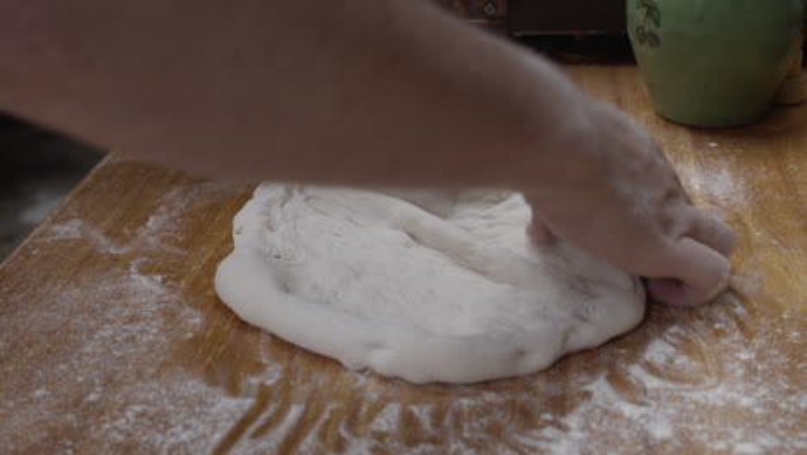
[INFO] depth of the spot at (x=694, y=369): 30.6 inches.
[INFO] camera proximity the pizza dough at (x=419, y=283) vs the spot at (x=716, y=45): The pizza dough at (x=419, y=283).
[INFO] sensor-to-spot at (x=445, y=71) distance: 25.2 inches.
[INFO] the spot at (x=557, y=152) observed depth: 27.3 inches.
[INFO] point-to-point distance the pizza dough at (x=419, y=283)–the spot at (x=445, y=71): 9.1 inches.
